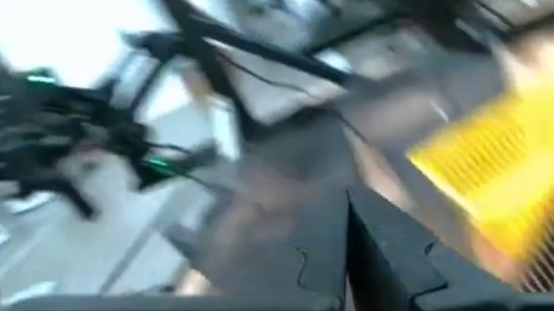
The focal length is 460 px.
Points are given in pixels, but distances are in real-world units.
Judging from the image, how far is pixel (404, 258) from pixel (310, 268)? 1.4 centimeters or so.
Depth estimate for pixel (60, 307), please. It's 3.6 centimeters away.
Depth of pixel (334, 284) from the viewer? Around 6.1 centimeters.
